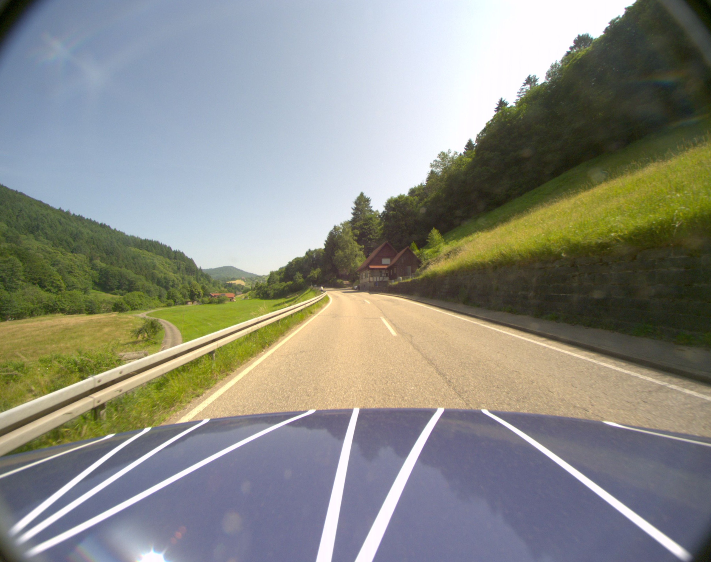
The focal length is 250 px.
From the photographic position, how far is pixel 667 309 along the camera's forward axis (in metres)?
5.22

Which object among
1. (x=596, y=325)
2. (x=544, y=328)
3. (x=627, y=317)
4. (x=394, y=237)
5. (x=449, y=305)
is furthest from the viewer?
(x=394, y=237)

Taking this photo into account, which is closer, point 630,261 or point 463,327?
point 630,261

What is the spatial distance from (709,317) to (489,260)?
782cm

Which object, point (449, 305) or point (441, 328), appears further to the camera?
point (449, 305)

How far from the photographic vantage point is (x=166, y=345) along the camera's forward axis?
130 ft

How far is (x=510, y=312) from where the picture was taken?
32.9ft

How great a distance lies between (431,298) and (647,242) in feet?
48.1

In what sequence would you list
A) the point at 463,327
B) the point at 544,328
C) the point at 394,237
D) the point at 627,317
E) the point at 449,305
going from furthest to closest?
the point at 394,237 → the point at 449,305 → the point at 463,327 → the point at 544,328 → the point at 627,317

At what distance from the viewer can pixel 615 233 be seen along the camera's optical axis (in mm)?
6737

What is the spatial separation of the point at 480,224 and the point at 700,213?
43880 millimetres

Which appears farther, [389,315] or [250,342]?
[389,315]

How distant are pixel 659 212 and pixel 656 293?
280 cm

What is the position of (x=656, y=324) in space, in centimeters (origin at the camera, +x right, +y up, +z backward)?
(643, -87, -536)

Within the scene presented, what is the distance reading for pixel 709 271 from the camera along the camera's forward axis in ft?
15.3

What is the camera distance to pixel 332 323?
10.6 metres

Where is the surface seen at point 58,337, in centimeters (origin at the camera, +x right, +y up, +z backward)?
(-6120, -1105, -5126)

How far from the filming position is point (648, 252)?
5669 mm

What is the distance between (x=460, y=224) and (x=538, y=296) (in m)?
59.4

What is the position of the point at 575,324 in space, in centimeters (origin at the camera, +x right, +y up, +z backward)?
(629, -117, -718)

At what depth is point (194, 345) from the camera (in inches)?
1528

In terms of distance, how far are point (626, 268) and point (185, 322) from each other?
95.1 meters

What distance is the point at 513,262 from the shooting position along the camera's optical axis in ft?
34.7
